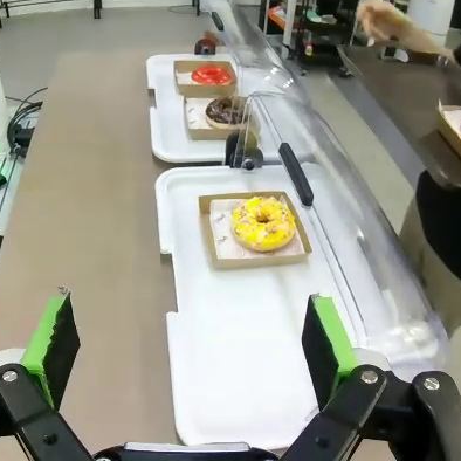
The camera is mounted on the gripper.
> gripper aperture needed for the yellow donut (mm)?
about 91 mm
